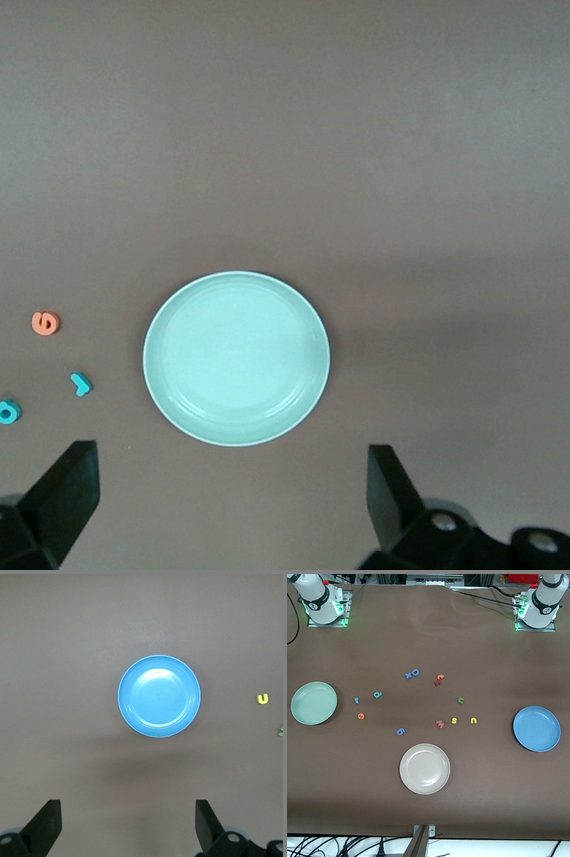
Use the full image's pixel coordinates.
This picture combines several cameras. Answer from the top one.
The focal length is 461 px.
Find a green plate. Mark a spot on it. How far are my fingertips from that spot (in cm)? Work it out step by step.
Where the fingertips would meet: pixel (237, 454), depth ≈ 16.4 cm
Green plate: pixel (237, 358), depth ≈ 51.0 cm
Forward = object depth − fingertip depth = 51.0 − 16.4 = 34.6 cm
Right of the fingertips ≈ -2.2 cm
Down from the fingertips ≈ 1.9 cm
Distance = √(forward² + right² + down²) = √(34.6² + (-2.2)² + 1.9²) = 34.7 cm
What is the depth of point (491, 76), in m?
0.463
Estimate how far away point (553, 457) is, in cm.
56.3
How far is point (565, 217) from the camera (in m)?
0.499
